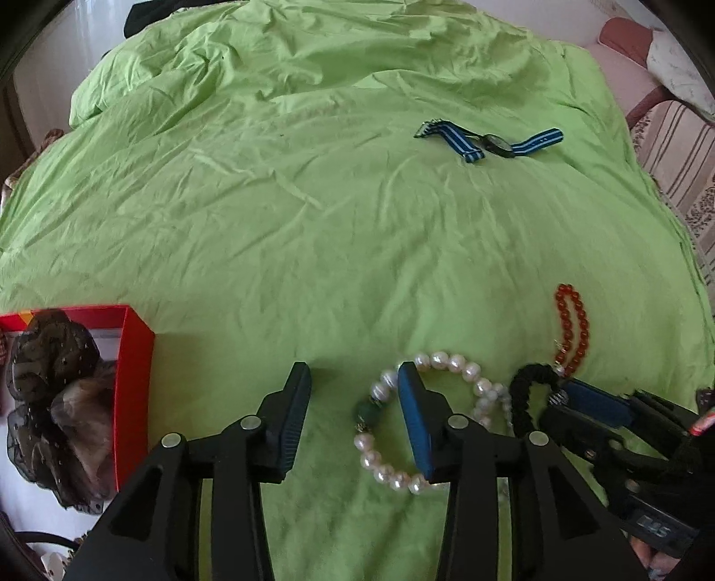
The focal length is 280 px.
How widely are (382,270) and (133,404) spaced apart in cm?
15.0

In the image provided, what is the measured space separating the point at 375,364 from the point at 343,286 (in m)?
0.04

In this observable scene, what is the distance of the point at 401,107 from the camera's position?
0.27 metres

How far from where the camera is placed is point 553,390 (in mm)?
127

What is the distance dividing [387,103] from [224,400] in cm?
33.2

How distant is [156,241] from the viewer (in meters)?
0.15

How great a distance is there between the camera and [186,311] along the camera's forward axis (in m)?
0.13

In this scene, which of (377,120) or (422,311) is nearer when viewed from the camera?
(422,311)

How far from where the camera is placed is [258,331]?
13.1 cm

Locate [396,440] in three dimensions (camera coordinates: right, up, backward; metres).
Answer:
(0.018, -0.063, -0.110)

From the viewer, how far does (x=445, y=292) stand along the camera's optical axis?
0.15 meters

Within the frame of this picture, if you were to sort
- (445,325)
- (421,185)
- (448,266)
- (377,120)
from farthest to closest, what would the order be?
(377,120), (421,185), (448,266), (445,325)

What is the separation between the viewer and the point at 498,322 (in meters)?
0.14

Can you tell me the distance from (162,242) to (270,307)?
0.10 metres

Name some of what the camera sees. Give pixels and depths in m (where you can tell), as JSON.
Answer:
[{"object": "striped sofa", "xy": [674, 166]}, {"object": "red box", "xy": [133, 358], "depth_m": 0.099}, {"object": "white pearl bracelet", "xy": [446, 362]}, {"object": "watch", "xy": [496, 144], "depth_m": 0.263}]

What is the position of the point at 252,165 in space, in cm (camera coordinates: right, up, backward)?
(-8.5, 11.0, -19.6)

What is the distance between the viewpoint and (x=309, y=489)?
96mm

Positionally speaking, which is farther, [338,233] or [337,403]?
[338,233]
